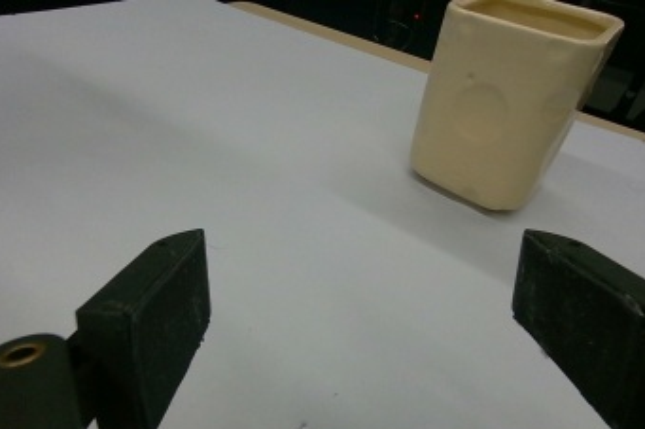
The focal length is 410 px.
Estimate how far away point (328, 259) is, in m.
0.221
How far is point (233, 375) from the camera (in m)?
0.167
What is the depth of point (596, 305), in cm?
7.4
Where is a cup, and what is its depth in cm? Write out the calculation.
Position in the image: (504, 104)
Edges: (433, 55), (572, 124)
Span in pixels = sqrt((572 - 433)**2 + (124 - 55)**2) = 155 px
Actual span ~ 8.5 cm
Distance = focal length * actual span / span in pixels = 410 * 8.5 / 155 = 22.5 cm
